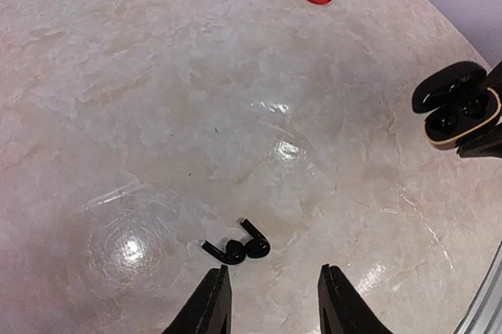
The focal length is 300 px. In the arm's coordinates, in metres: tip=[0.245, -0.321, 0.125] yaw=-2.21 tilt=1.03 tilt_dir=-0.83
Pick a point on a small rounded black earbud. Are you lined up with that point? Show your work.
Small rounded black earbud: at (234, 256)
Going straight down, the gripper lands at: (227, 287)
Offset right in the image ≈ 0.003 m
Offset up in the image ≈ 0.022 m
Image right, in the arm's axes = (cos(yaw), sin(yaw)) = (cos(-2.21), sin(-2.21)) = (-0.597, -0.803)
Image up, in the arm's axes = (-sin(yaw), cos(yaw)) = (0.803, -0.597)
Move = offset right × image right + offset up × image up = 0.003 × (-0.597, -0.803) + 0.022 × (0.803, -0.597) = (0.016, -0.016) m
Goal = tip + move = (0.245, -0.321) + (0.016, -0.016) = (0.261, -0.337) m
Distance to move = √(0.016² + (-0.016)²) = 0.023 m
Lined up (within 0.02 m)? 0.023 ≥ 0.02, so no
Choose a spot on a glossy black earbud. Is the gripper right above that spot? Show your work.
Glossy black earbud: at (257, 247)
Going straight down, the gripper lands at: (227, 287)
Offset right in the image ≈ 0.020 m
Offset up in the image ≈ 0.029 m
Image right, in the arm's axes = (cos(yaw), sin(yaw)) = (cos(-2.21), sin(-2.21)) = (-0.597, -0.803)
Image up, in the arm's axes = (-sin(yaw), cos(yaw)) = (0.803, -0.597)
Move = offset right × image right + offset up × image up = 0.020 × (-0.597, -0.803) + 0.029 × (0.803, -0.597) = (0.011, -0.033) m
Goal = tip + move = (0.245, -0.321) + (0.011, -0.033) = (0.256, -0.354) m
Distance to move = √(0.011² + (-0.033)²) = 0.035 m
Lined up (within 0.02 m)? 0.035 ≥ 0.02, so no
